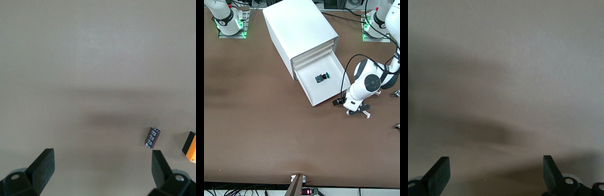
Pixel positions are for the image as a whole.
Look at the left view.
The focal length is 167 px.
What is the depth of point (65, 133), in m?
0.540
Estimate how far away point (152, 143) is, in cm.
52.5
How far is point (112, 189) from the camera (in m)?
0.581
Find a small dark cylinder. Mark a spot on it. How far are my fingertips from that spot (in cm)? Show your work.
Where the fingertips would meet: pixel (104, 154), depth ≈ 16.4 cm
Small dark cylinder: pixel (153, 137), depth ≈ 52.3 cm
Forward = object depth - fingertip depth = 52.3 - 16.4 = 35.9 cm
Right of the fingertips ≈ 12.9 cm
Down from the fingertips ≈ 8.0 cm
Straight-line distance = √(forward² + right² + down²) = √(35.9² + 12.9² + 8.0²) = 39.0 cm
